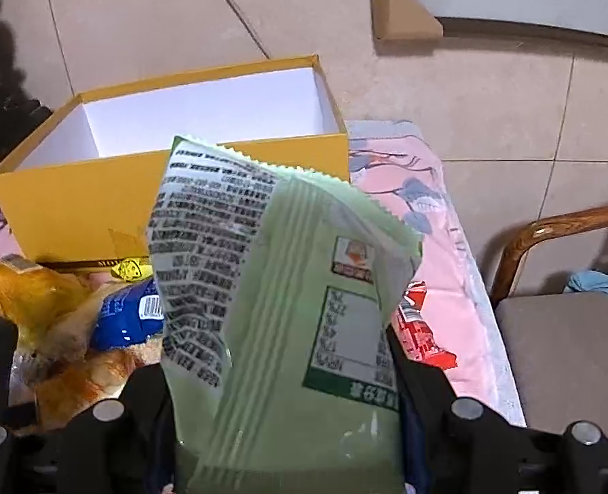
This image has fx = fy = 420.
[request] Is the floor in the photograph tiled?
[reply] Yes, it is tiled.
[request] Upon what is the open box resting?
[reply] On a pink patterned cloth.
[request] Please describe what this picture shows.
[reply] A gripper holds a pale green packet in front of an open yellow box and several other packaged items on a pink patterned cloth, with a chair to the right on a tiled floor.
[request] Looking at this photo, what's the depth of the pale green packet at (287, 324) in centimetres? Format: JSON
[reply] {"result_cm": 9.0}
